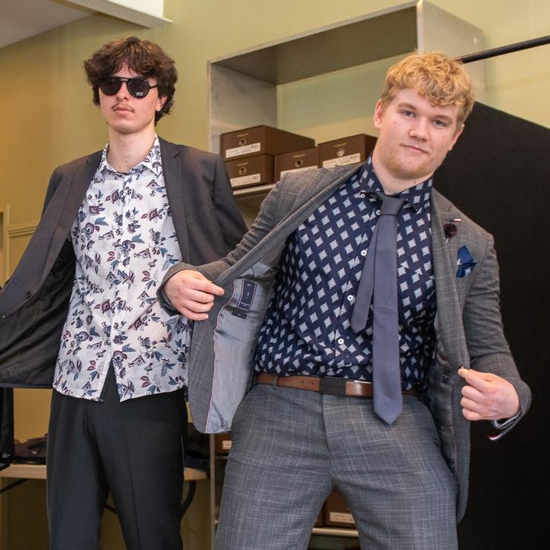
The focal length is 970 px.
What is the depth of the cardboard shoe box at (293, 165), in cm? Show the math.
Edges: (274, 168), (318, 159)
Physical size ≈ 20.2 cm
Size in pixels = √((318 - 274)² + (168 - 159)²) = 45 px
Depth = focal length × physical size / size in pixels = 970 × 20.2 / 45 = 435.4 cm
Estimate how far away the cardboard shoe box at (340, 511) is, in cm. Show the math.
Edges: (336, 491), (336, 527)
Physical size ≈ 15.3 cm
Size in pixels = 527 - 491 = 36 px
Depth = focal length × physical size / size in pixels = 970 × 15.3 / 36 = 412.2 cm
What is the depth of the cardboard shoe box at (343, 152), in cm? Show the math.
Edges: (317, 154), (374, 146)
Physical size ≈ 24.8 cm
Size in pixels = √((374 - 317)² + (154 - 146)²) = 58 px
Depth = focal length × physical size / size in pixels = 970 × 24.8 / 58 = 414.8 cm
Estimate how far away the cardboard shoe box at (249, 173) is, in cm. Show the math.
Edges: (227, 174), (274, 167)
Physical size ≈ 21.7 cm
Size in pixels = √((274 - 227)² + (174 - 167)²) = 48 px
Depth = focal length × physical size / size in pixels = 970 × 21.7 / 48 = 438.5 cm
